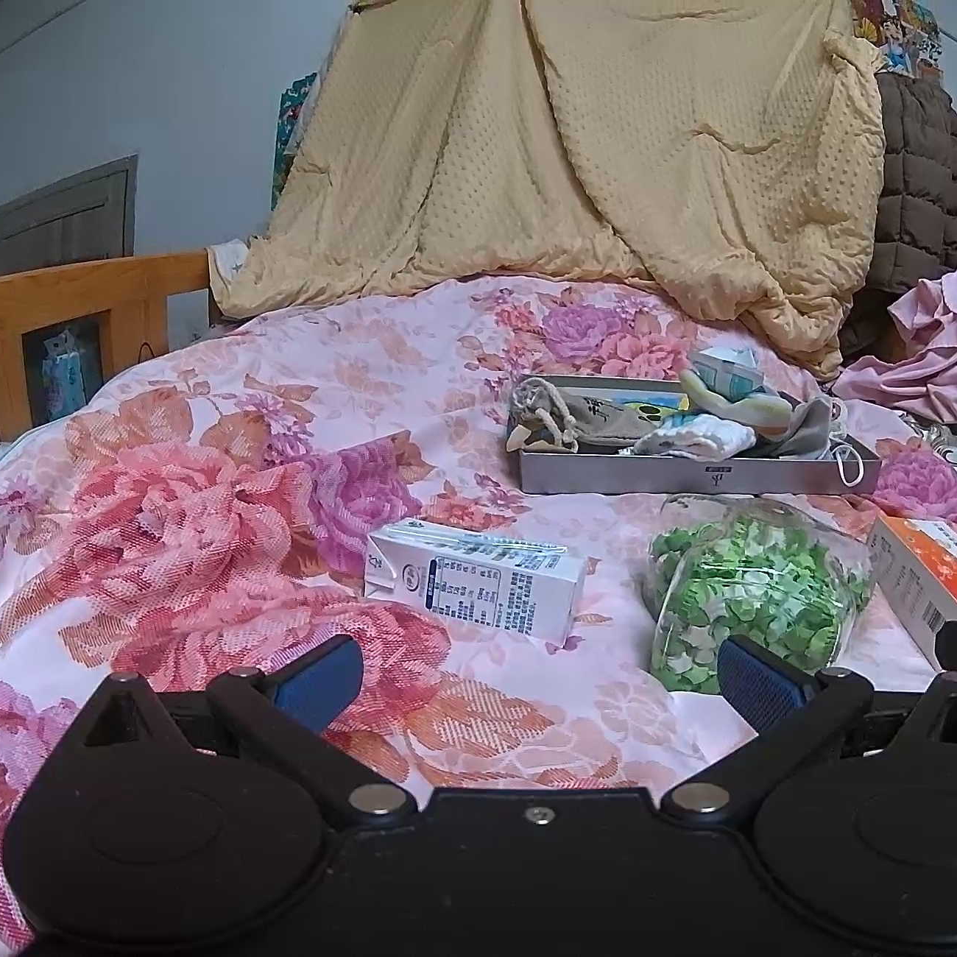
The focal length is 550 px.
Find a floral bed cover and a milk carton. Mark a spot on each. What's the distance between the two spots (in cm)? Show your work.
Floral bed cover: at (187, 472), depth ~ 26.0 cm
Milk carton: at (474, 582), depth ~ 26.6 cm
Difference across the image ~ 17.3 cm
Depth difference = 26.6 - 26.0 = 0.6 cm
Total distance = sqrt(difference across the image**2 + depth difference**2) = sqrt(17.3**2 + 0.6**2) = 17.3 cm
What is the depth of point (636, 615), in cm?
30.1
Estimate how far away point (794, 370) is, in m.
0.782
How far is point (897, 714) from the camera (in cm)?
8.1
